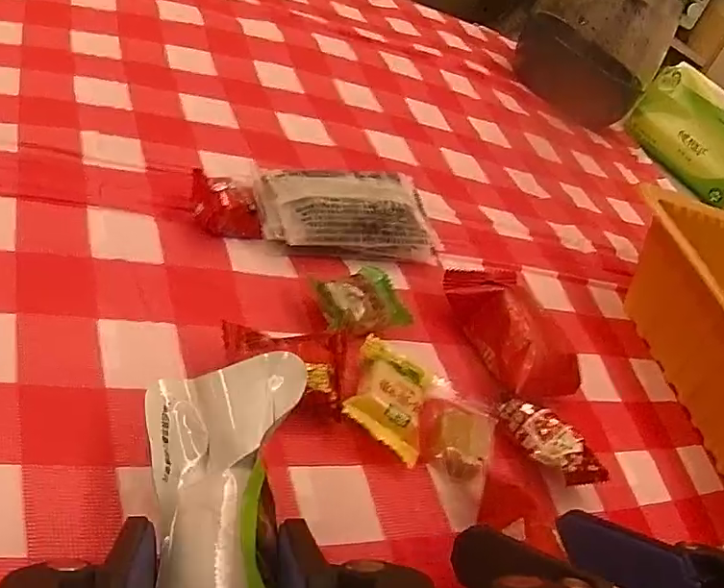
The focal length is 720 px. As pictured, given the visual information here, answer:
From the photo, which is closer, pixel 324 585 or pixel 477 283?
pixel 324 585

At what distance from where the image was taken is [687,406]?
0.354 m

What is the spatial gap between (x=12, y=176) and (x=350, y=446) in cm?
16.0

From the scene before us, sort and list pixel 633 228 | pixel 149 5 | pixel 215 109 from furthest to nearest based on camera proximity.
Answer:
pixel 633 228, pixel 149 5, pixel 215 109

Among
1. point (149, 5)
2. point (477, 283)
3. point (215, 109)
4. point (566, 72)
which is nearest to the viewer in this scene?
point (477, 283)

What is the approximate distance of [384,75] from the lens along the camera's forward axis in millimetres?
470

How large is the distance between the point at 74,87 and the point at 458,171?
0.720 feet

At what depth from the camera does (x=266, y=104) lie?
0.375 meters

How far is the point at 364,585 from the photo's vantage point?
0.325ft

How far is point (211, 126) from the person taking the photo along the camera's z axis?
0.333 m

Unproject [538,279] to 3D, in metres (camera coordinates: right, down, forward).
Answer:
(0.093, -0.009, 0.369)

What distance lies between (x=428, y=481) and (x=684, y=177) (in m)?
0.565

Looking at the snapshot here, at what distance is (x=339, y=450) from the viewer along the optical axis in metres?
0.229

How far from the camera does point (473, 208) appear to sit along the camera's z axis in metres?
0.391

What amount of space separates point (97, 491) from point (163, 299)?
0.080 metres

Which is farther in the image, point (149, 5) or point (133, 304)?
point (149, 5)

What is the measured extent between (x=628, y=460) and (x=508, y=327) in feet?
0.286

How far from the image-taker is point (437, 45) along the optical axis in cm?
58.4

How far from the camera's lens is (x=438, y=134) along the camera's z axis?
447mm

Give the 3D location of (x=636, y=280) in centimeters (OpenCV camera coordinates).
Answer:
(15.6, -1.0, 38.4)

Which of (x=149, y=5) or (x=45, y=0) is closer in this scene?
(x=45, y=0)

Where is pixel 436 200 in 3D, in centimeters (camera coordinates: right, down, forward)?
(4.0, -4.9, 37.5)

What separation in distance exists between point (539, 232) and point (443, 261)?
0.098 meters
